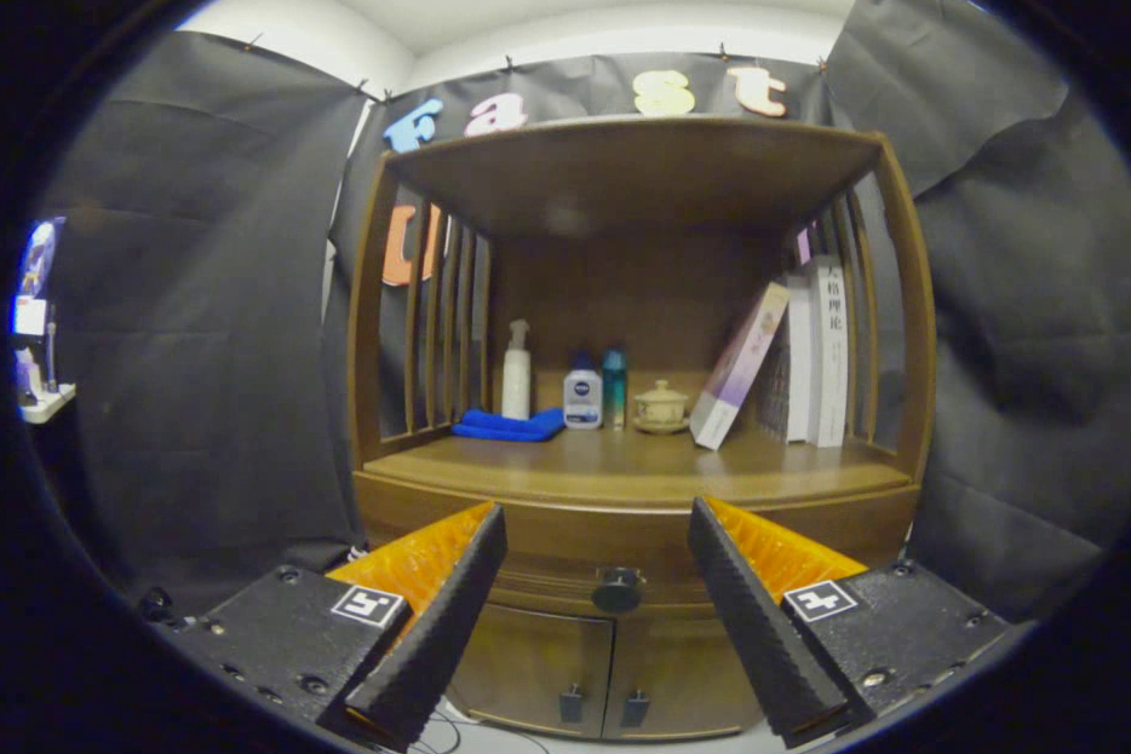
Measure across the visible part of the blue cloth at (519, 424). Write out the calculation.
True span ≈ 15.9 cm
Edges: (453, 426), (563, 424)
Span in the image = sqrt((563 - 453)^2 + (426 - 424)^2) = 110 px
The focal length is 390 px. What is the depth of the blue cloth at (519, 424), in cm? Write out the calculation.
Depth = focal length * true span / span in the image = 390 * 15.9 / 110 = 56.4 cm
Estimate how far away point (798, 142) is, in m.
0.307
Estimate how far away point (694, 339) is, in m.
0.619
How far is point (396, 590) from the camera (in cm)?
7.3
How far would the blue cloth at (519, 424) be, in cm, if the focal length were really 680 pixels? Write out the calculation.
Depth = focal length * true span / span in the image = 680 * 15.9 / 110 = 98.3 cm
